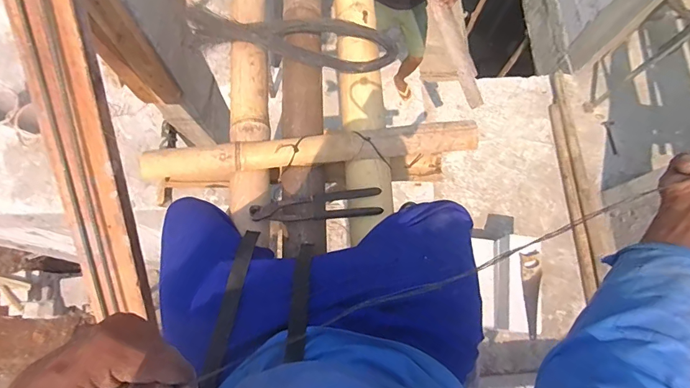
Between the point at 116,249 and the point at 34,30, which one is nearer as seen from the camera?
the point at 34,30

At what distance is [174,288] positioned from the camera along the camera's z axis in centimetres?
54.7

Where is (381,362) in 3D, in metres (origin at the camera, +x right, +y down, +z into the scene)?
(0.045, 0.212, 0.485)

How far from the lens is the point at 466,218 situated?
2.378 ft

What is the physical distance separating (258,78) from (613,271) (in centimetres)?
64.3

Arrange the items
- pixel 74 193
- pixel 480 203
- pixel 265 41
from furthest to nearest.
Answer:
pixel 480 203
pixel 265 41
pixel 74 193

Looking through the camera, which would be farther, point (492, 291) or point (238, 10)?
point (492, 291)

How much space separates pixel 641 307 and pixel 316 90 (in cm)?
60.2

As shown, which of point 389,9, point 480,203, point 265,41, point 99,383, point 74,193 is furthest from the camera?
point 480,203

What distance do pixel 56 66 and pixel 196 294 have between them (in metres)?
0.425

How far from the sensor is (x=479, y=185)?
110.54 inches

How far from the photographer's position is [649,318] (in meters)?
0.353

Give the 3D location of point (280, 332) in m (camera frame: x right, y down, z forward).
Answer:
(-0.087, 0.184, 0.506)

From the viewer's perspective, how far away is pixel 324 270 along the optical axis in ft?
1.906

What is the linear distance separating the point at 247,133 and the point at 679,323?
2.090 feet

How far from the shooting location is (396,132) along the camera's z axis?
706 mm

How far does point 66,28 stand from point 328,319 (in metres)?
0.586

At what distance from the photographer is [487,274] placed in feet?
8.708

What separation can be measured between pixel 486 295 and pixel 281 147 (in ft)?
7.542

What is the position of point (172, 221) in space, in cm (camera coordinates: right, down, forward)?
(-28.5, 4.6, 62.4)

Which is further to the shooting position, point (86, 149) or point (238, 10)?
point (238, 10)

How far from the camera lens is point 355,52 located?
77.5cm

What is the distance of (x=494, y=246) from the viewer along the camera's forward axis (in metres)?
2.678
